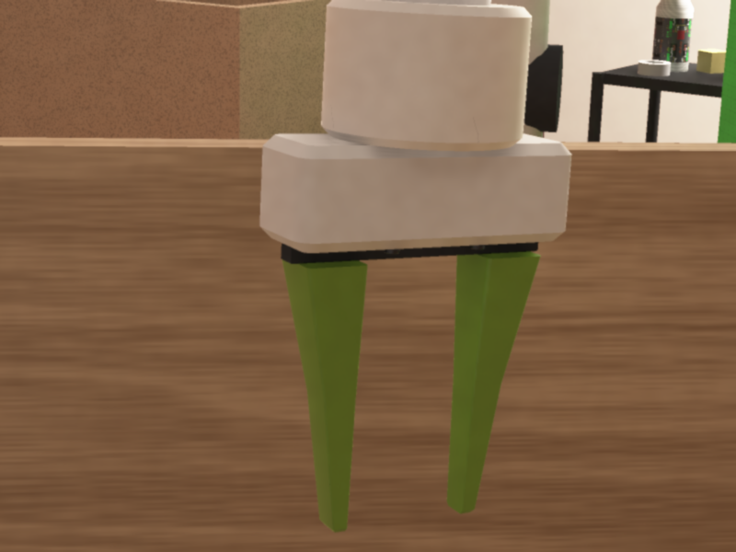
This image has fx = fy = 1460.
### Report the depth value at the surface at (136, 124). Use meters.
1.004 m

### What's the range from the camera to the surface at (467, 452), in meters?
0.535 m

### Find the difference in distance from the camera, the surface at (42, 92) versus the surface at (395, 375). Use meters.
0.342 m

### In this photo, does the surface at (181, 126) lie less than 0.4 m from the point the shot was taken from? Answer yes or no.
No

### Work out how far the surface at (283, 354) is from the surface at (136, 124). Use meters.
0.360 m

